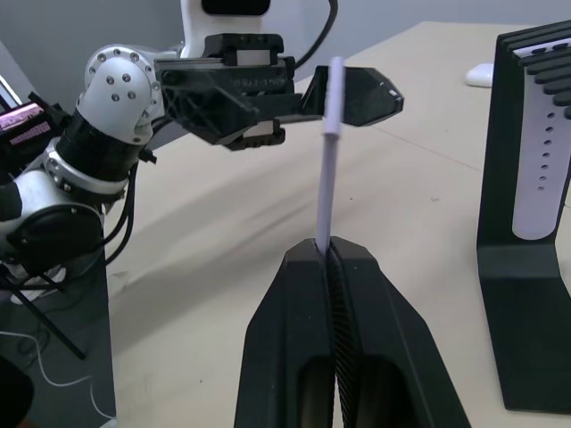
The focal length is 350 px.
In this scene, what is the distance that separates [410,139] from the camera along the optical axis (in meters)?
0.448

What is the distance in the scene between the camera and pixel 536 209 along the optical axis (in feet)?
0.767

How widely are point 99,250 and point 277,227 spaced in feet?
0.588

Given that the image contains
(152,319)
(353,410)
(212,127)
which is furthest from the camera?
(152,319)

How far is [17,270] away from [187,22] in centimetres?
23.8

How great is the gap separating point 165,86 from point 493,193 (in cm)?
21.7

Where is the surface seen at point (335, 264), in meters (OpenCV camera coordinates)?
(0.011, 0.012, 0.078)

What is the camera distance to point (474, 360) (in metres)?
0.220

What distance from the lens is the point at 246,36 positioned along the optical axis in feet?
0.626

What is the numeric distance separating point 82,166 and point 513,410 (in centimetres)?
33.3

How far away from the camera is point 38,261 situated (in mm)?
279

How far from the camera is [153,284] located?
1.184ft

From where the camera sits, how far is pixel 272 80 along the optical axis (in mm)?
200

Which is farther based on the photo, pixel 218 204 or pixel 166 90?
pixel 218 204

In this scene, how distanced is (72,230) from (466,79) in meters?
0.550

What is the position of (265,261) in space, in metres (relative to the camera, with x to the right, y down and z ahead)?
(-0.019, 0.050, 0.342)

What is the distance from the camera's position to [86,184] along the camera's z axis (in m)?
0.279

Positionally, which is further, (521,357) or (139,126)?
(139,126)

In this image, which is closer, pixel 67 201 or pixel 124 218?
pixel 67 201

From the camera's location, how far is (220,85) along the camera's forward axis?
0.166 m

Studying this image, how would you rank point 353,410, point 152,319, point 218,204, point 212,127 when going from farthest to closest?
point 218,204
point 152,319
point 212,127
point 353,410

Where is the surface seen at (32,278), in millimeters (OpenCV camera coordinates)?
(-225, 61, 307)

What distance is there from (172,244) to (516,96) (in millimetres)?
351
